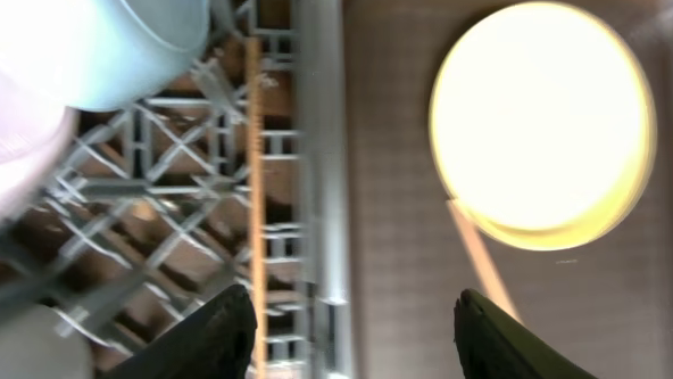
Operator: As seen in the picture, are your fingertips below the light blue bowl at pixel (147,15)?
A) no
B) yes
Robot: B
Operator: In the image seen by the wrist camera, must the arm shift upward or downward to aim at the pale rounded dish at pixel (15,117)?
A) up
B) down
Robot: A
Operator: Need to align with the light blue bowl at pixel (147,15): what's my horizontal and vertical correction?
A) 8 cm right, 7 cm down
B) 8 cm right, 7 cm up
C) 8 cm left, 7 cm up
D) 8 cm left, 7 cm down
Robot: C
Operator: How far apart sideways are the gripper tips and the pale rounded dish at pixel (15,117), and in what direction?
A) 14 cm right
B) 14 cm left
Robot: B
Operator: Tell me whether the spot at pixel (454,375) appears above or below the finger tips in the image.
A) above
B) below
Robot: B
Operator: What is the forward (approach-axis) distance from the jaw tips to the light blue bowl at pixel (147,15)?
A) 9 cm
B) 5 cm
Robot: A
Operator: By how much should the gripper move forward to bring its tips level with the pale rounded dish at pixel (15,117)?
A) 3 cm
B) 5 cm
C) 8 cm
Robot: C
